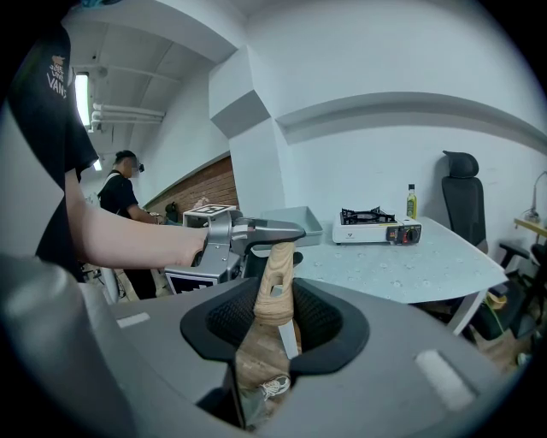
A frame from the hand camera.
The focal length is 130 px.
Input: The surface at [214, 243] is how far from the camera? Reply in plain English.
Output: Along the camera's viewing axis, the surface at [214, 243] is 0.157 metres out.
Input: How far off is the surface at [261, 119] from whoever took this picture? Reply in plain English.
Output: Looking through the camera, the surface at [261, 119] is about 0.724 metres away.
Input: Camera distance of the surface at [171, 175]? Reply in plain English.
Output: The distance between the lens and the surface at [171, 175] is 1.631 metres.
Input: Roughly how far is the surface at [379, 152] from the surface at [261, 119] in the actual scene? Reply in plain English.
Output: The actual distance between the surface at [379, 152] and the surface at [261, 119] is close to 0.782 metres.
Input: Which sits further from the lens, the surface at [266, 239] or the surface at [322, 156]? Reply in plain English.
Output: Of the surface at [322, 156] and the surface at [266, 239], the more remote from the camera is the surface at [322, 156].
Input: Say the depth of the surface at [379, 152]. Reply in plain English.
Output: Looking through the camera, the surface at [379, 152] is about 0.625 metres away.
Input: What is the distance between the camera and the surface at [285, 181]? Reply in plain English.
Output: In this image, the depth of the surface at [285, 181] is roughly 0.800 metres.
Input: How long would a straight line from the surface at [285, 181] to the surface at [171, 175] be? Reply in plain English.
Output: A straight line from the surface at [285, 181] to the surface at [171, 175] would be 1.923 metres long.
